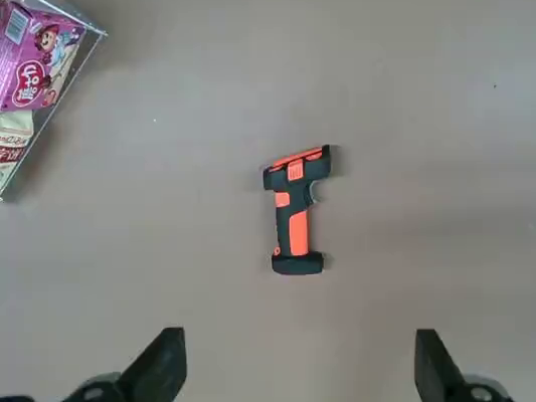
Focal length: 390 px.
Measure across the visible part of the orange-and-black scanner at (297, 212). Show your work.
True size ≈ 18.6 cm
Endpoints: (297, 154), (297, 274)
Size in the image = 274 − 154 = 120 px
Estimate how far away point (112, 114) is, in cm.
59.1
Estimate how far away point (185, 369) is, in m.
0.14
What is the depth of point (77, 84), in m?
0.58
